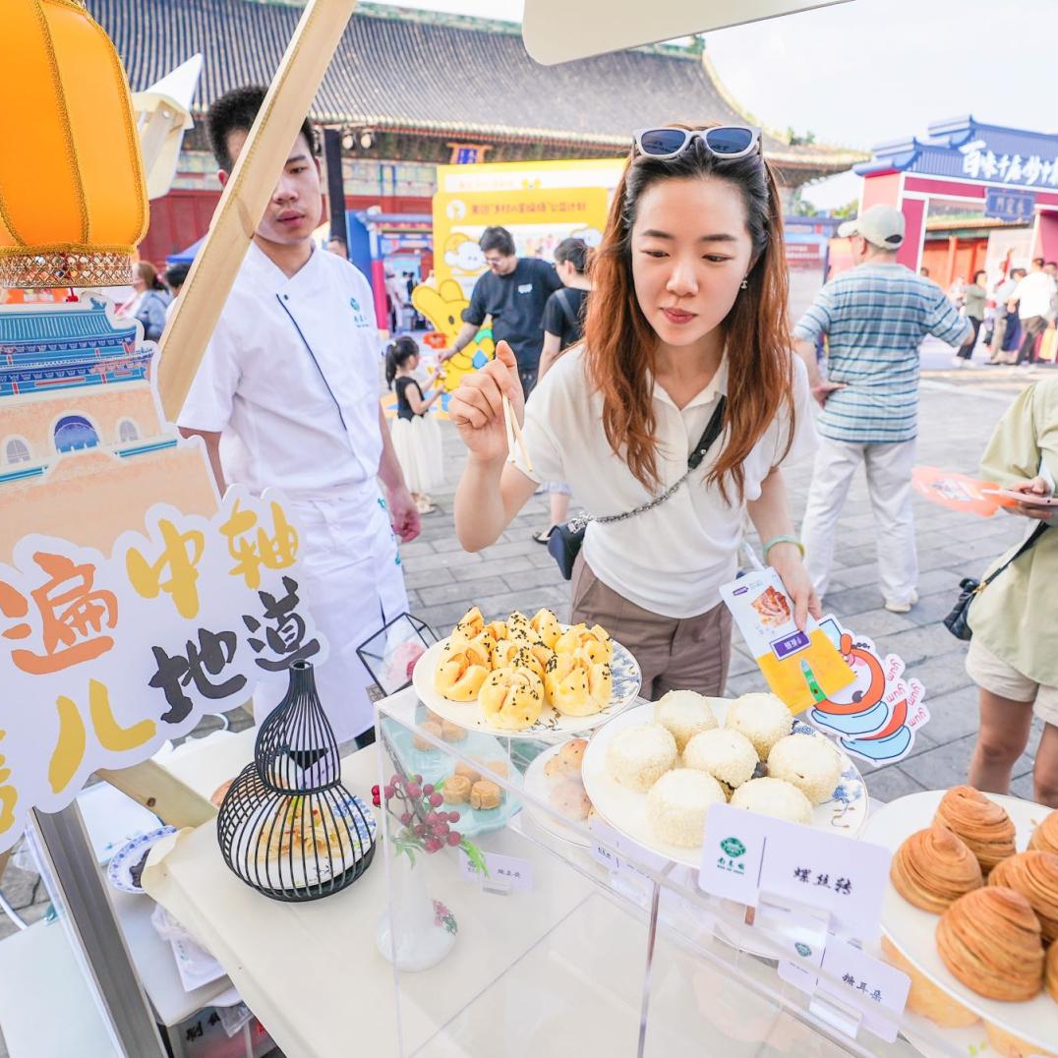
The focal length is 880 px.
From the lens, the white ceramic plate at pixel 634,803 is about 837 mm away.
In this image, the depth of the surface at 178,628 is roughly 916 mm.
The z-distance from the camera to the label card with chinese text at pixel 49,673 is 839 mm.
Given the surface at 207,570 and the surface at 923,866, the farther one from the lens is the surface at 207,570.
